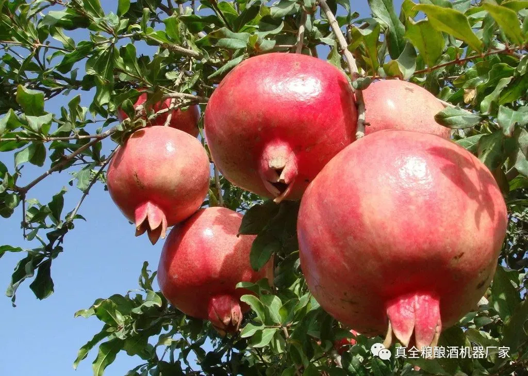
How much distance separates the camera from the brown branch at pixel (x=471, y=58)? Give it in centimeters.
~49.3 cm
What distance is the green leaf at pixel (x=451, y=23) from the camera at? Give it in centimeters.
~44.1 cm
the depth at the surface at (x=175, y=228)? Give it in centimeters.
~70.7 cm
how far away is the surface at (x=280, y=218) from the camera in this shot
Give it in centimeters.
~56.3 cm
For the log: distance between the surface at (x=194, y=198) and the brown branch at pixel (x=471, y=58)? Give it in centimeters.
~27.7 cm
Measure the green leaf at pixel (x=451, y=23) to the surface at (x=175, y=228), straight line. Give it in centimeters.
~33.6 cm
